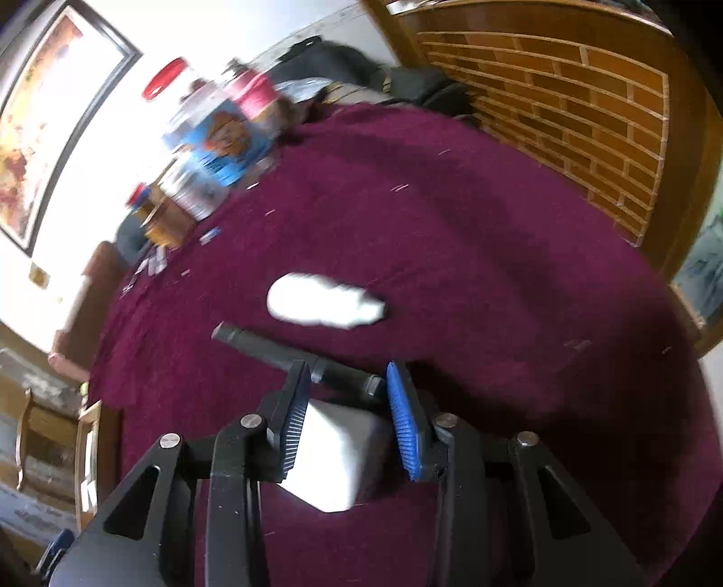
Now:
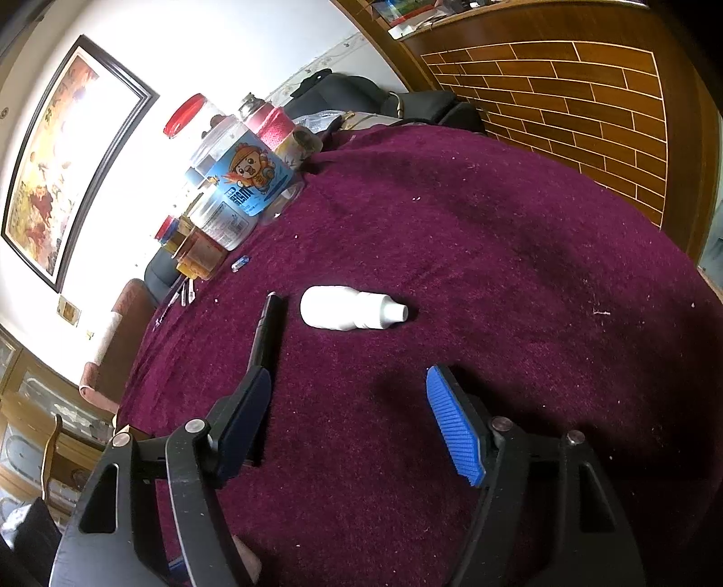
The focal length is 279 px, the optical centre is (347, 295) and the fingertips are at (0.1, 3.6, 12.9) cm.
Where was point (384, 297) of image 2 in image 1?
[357, 297]
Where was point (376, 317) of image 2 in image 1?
[348, 316]
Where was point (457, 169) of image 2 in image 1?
[443, 165]
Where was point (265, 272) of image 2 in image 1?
[234, 250]
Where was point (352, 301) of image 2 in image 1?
[324, 296]
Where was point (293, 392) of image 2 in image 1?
[256, 382]
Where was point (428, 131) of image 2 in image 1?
[415, 118]
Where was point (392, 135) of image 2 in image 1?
[379, 116]
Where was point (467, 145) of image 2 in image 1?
[455, 140]
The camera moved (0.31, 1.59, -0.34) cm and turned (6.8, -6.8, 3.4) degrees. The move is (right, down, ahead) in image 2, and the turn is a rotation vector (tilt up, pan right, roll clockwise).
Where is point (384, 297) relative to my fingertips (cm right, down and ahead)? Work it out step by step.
Match in image 1: (357, 297)
Lens distortion: small
Corrected for the turn = (357, 297) rotated by (-6.8, 6.8, -3.4) degrees = (392, 329)
Disparity in y = 329 − 297 = 32 px
Pixels from centre = 329 − 295 = 34 px
Depth = (focal length × move down − pixels from centre × move ahead) / disparity = (279 × 1.59 − 34 × (-0.34)) / 32 = (443.61 − (-11.56)) / 32 = 455.17 / 32 = 14.2 cm
Right of the camera = (x − centre x) × depth / focal length = (384 − 347) × 14.2 / 279 = 1.9 cm
Down from the camera = (y − centre y) × depth / focal length = (297 − 295) × 14.2 / 279 = 0.1 cm
From the fingertips = (right, down, depth) − fingertips = (1.9, 0.1, 14.2) − (0.1, 3.6, 12.9) = (1.8, -3.5, 1.3) cm
Between the fingers? no
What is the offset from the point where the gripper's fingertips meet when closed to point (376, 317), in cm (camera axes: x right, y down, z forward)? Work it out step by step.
Match in image 1: (348, 316)
Lens distortion: small
Corrected for the turn = (348, 316) rotated by (-6.8, 6.8, -3.4) degrees = (384, 349)
Disparity in y = 349 − 317 = 32 px
Pixels from centre = 349 − 295 = 54 px
Depth = (focal length × move down − pixels from centre × move ahead) / disparity = (279 × 1.59 − 54 × (-0.34)) / 32 = (443.61 − (-18.36)) / 32 = 461.97 / 32 = 14.4 cm
Right of the camera = (x − centre x) × depth / focal length = (376 − 347) × 14.4 / 279 = 1.5 cm
Down from the camera = (y − centre y) × depth / focal length = (317 − 295) × 14.4 / 279 = 1.1 cm
From the fingertips = (right, down, depth) − fingertips = (1.5, 1.1, 14.4) − (0.1, 3.6, 12.9) = (1.4, -2.5, 1.5) cm
Between the fingers? no
